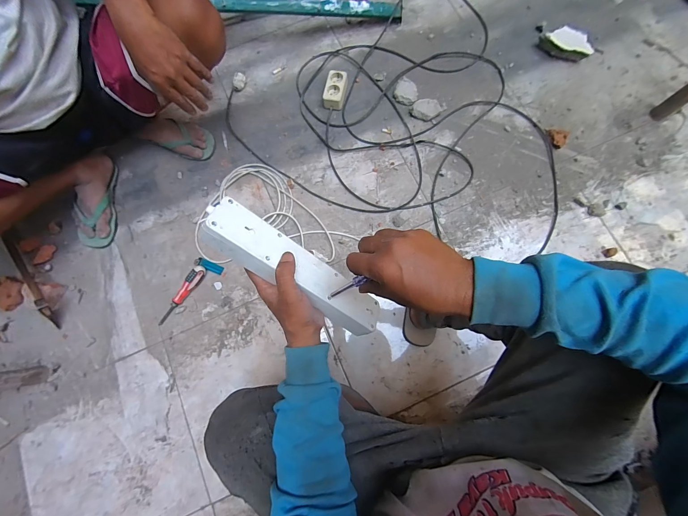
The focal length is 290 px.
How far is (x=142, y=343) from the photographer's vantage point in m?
0.757

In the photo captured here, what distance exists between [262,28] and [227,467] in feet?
3.931

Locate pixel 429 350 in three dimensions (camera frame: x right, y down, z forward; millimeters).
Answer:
(215, 232, 735)

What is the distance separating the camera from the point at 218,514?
672 millimetres

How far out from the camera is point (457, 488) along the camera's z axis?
0.316m

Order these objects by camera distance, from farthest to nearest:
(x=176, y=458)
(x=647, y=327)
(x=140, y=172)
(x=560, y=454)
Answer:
(x=140, y=172) > (x=176, y=458) > (x=560, y=454) > (x=647, y=327)

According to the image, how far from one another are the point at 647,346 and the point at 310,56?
1066mm

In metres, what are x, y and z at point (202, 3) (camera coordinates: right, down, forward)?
(-0.275, -0.496, 0.570)

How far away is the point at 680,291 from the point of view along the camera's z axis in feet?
0.738

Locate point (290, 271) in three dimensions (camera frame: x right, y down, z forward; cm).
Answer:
(-6.5, 1.6, 35.2)

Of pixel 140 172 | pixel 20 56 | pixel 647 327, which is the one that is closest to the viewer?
pixel 647 327

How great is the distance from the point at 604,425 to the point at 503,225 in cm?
56.0

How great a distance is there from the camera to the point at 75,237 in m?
0.814

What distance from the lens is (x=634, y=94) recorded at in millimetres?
881

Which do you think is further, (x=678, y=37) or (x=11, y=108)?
(x=678, y=37)

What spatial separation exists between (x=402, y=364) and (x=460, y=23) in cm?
107.4

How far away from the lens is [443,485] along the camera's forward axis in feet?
1.084

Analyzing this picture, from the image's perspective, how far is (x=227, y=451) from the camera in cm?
36.1

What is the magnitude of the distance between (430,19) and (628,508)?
49.06 inches

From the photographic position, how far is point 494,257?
0.776 metres

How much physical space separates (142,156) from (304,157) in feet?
1.579

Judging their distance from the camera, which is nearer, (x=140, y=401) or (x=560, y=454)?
(x=560, y=454)

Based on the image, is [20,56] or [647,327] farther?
[20,56]
